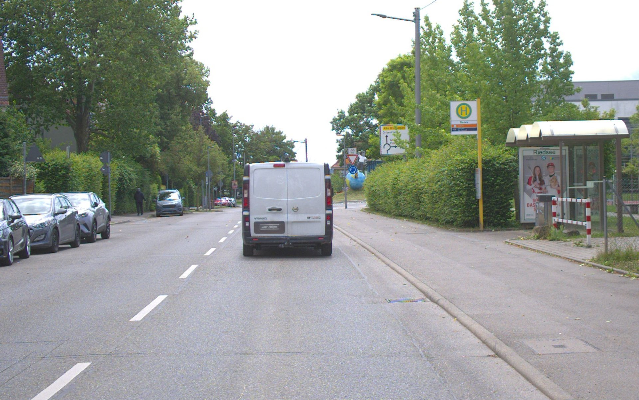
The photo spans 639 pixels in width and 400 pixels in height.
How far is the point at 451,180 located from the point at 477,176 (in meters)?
2.14

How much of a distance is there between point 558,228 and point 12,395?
18.2 meters

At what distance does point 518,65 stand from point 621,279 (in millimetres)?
19292

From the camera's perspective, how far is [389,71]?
2557 inches

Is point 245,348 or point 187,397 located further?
point 245,348

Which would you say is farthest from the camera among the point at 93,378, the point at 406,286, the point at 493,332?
the point at 406,286

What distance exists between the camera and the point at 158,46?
7958cm

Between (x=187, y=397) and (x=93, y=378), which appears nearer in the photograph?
(x=187, y=397)

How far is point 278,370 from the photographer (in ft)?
30.6

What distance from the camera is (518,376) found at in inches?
352

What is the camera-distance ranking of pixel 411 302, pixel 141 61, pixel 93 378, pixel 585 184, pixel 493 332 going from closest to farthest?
pixel 93 378 → pixel 493 332 → pixel 411 302 → pixel 585 184 → pixel 141 61

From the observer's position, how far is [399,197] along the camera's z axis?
50334 millimetres

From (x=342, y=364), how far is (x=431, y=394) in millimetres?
1553

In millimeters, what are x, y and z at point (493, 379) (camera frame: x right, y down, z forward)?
(1369, 1416, 8869)

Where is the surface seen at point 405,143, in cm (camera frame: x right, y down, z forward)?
(439, -262, 5693)

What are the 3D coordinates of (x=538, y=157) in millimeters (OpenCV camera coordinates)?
(5931, -1013, 30513)

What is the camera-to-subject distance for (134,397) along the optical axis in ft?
26.5

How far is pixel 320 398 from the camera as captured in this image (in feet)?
26.6

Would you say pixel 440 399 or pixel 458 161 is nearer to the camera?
pixel 440 399

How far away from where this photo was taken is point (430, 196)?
41.0m

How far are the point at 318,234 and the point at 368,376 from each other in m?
13.1

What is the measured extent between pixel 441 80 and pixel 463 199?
20827mm

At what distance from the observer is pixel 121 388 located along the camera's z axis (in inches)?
335
